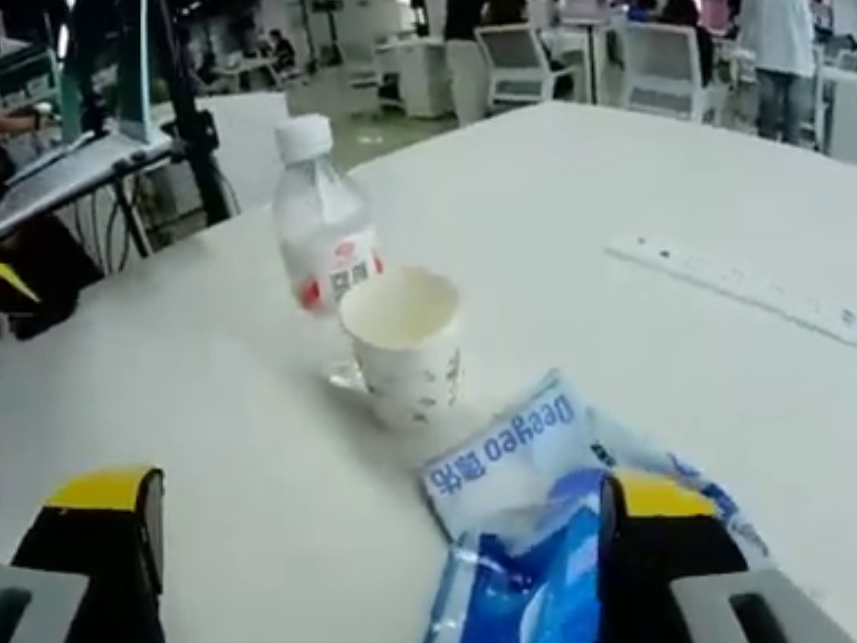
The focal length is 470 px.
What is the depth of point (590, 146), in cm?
69.4
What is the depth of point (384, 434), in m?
0.275
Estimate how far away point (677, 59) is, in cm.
187.0
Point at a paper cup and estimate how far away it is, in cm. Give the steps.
Location: (402, 313)
Edge pixels: (386, 271), (440, 420)
Size in the image = √((440 - 386)² + (420 - 271)²) = 158 px
Actual size ≈ 9.4 cm
Depth = focal length × actual size / size in the image = 470 × 9.4 / 158 = 28.0 cm
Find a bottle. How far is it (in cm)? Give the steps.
Location: (322, 208)
Edge pixels: (277, 223), (367, 204)
Size in the image = √((367 - 277)² + (223 - 204)²) = 92 px
Actual size ≈ 5.4 cm
Depth = focal length × actual size / size in the image = 470 × 5.4 / 92 = 27.6 cm
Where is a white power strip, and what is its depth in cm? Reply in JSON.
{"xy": [773, 295], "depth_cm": 30.0}
